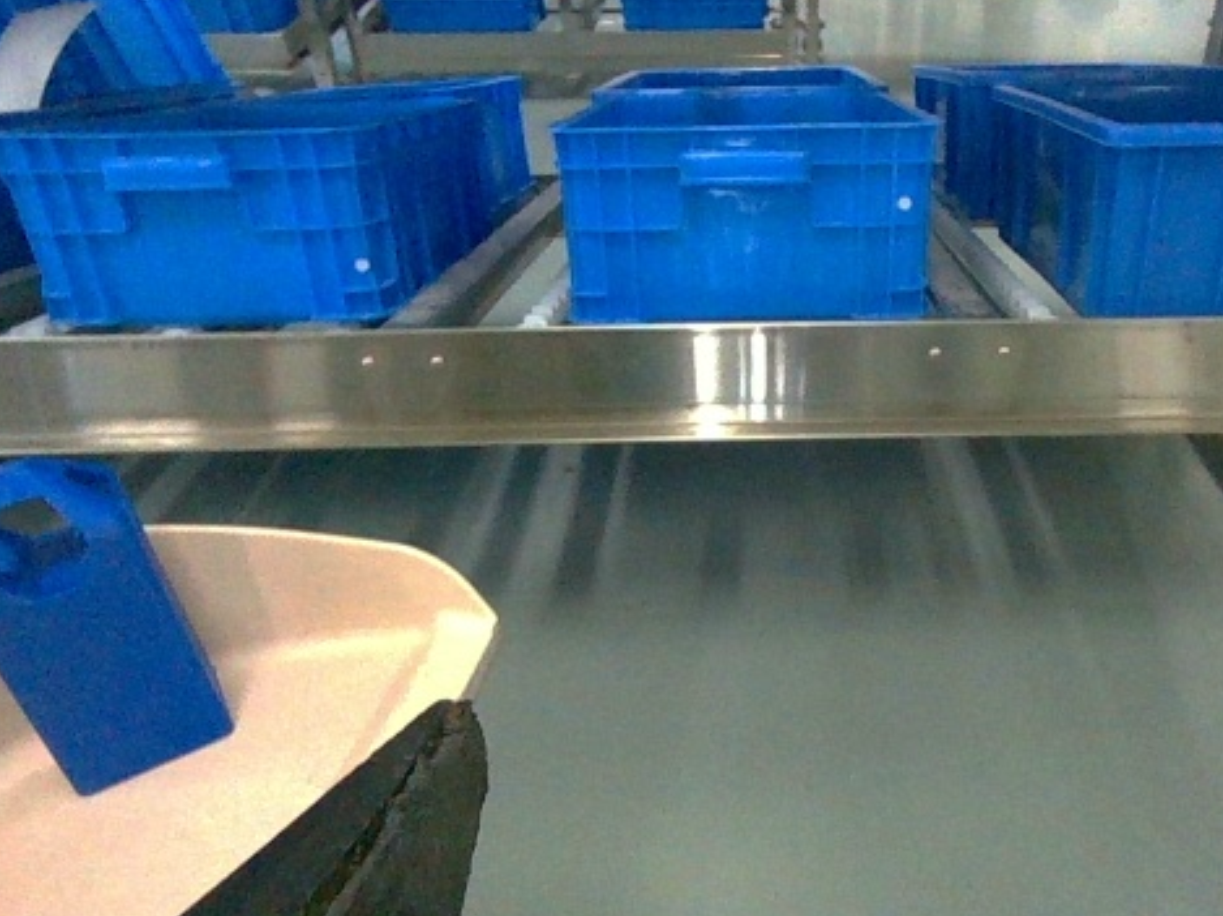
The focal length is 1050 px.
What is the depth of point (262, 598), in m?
0.33
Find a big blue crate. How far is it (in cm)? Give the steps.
Pixel: (726, 204)
Opposite edges: (568, 207), (930, 201)
Size in the image = √((930 − 568)² + (207 − 201)²) = 362 px
True size ≈ 31.8 cm
Depth = focal length × true size / size in the image = 1050 × 31.8 / 362 = 92.2 cm
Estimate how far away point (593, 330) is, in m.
0.89
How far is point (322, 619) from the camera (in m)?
0.33
